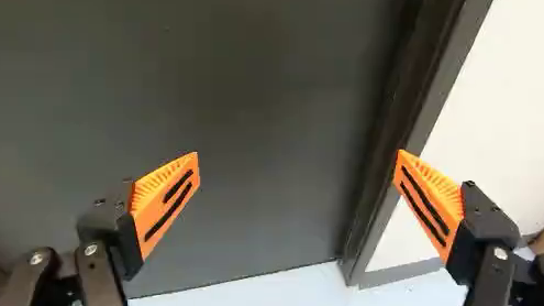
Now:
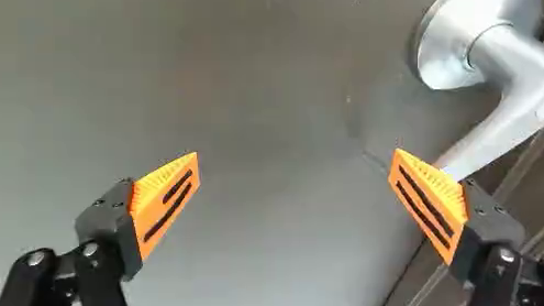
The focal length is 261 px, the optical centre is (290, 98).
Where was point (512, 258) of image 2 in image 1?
on the gripper
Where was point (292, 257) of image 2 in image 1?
[283, 107]
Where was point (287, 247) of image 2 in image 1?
[279, 95]
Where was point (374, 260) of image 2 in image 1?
[343, 120]
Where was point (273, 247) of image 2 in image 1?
[269, 93]
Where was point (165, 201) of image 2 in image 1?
on the gripper
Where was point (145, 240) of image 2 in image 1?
on the gripper
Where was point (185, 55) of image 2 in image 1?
out of view
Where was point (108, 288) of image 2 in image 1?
on the gripper
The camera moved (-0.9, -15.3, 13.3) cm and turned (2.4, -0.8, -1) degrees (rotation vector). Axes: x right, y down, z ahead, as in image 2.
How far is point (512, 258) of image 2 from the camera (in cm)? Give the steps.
In image 1: it moves with the camera, so can't triangulate
Depth by eye ~ 10.1 cm
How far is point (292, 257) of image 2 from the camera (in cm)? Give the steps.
In image 1: (283, 107)
Lens distortion: small
Without the rotation = (283, 107) rotated by (-2.4, 0.8, 1) degrees = (286, 118)
Parallax in y = 118 - 257 = -139 px
Pixels from centre = 118 - 98 = 20 px
Depth = (focal length * move down - pixels from centre * move ahead) / parallax = (261 * (-15.3) - 20 * 13.3) / (-139) = (-3993.3 - 266) / (-139) = -4259.3 / (-139) = 30.6 cm
